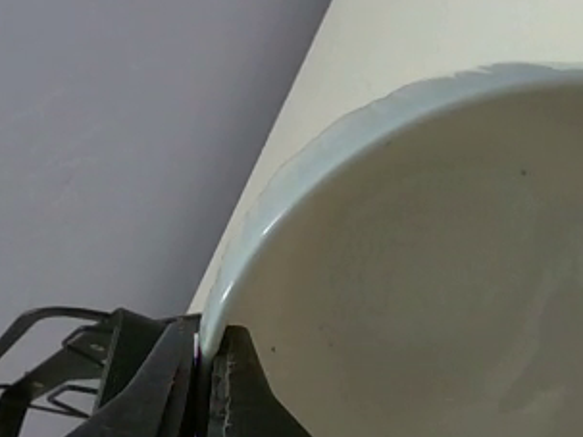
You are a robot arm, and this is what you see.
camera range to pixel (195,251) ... 0.62 metres
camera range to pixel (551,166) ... 0.14 metres
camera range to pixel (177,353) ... 0.12 metres
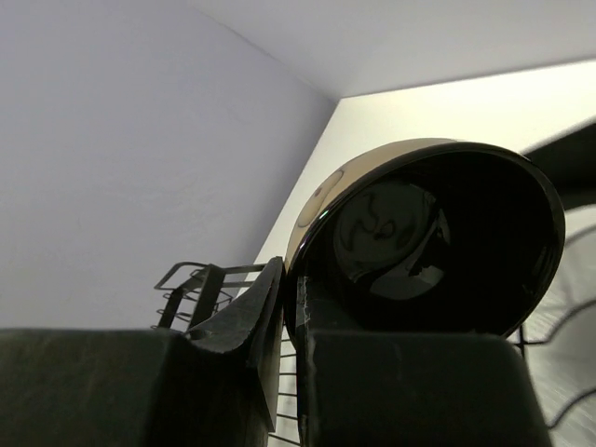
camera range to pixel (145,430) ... 0.03 metres
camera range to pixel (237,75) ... 0.63 metres
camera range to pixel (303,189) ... 0.61 metres
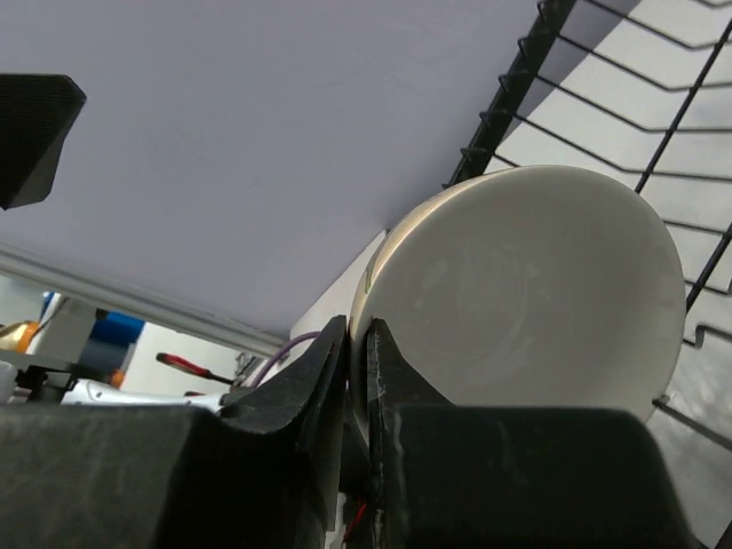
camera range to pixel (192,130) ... 0.51 metres
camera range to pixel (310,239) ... 0.63 metres
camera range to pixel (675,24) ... 0.33 metres
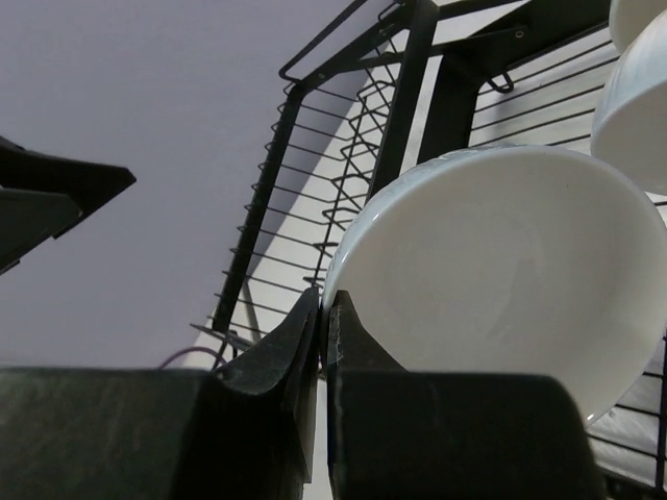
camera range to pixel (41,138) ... 0.53 metres
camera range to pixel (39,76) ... 0.50 metres
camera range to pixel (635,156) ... 0.17 metres
